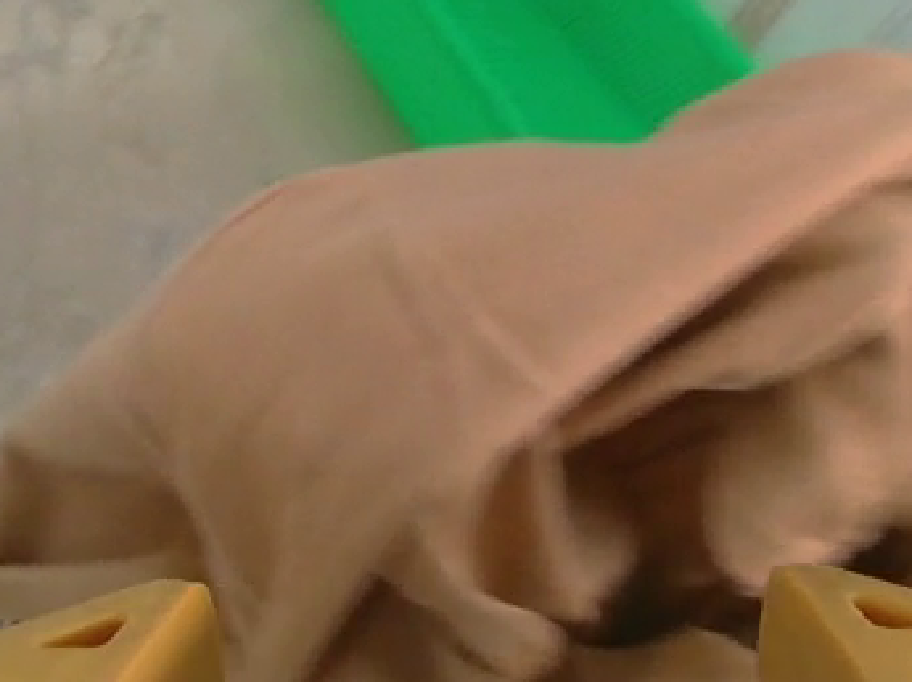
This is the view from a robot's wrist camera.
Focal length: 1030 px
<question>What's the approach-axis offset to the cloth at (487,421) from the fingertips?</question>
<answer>2.1 cm</answer>
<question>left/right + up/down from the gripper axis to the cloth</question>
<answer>0.1 cm right, 0.7 cm up</answer>
